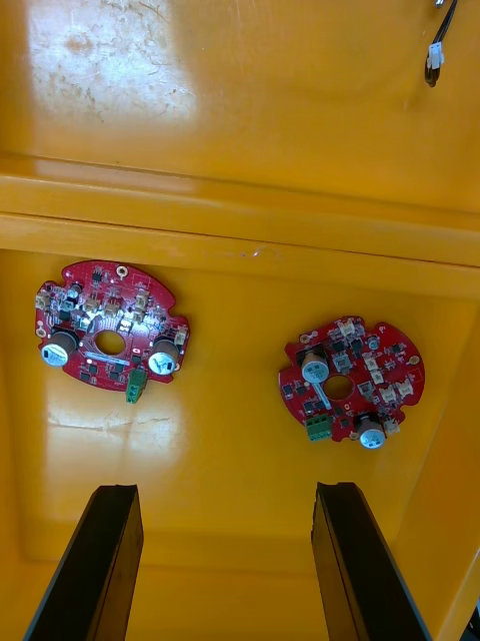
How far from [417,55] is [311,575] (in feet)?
1.240

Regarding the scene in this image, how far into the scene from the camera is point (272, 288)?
0.238 m

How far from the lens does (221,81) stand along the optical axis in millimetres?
201

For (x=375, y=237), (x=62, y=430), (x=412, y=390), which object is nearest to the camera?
(x=375, y=237)

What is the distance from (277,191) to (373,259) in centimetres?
7.1

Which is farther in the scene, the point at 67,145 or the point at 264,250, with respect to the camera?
the point at 67,145

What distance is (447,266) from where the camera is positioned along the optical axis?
0.171m

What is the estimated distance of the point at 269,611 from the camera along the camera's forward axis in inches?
12.06

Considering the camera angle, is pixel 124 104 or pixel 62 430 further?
pixel 62 430

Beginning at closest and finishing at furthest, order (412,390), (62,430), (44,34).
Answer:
(44,34), (412,390), (62,430)

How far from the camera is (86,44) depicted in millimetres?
194

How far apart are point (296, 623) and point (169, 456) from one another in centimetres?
16.9

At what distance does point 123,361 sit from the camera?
9.78 inches

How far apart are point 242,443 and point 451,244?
0.616 feet

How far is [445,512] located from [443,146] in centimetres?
23.4

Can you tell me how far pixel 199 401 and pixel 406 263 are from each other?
16.0 centimetres

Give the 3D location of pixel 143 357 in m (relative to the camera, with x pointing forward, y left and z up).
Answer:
(0.246, 0.054, -0.029)

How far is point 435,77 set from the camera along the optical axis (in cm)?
16.8

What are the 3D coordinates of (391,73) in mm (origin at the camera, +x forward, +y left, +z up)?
(202, -84, 123)

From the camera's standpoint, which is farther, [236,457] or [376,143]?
[236,457]

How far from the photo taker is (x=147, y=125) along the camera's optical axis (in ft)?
0.681

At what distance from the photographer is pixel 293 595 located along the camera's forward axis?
0.318 meters

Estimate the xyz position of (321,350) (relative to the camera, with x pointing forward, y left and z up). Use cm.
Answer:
(24.4, -5.6, -2.4)
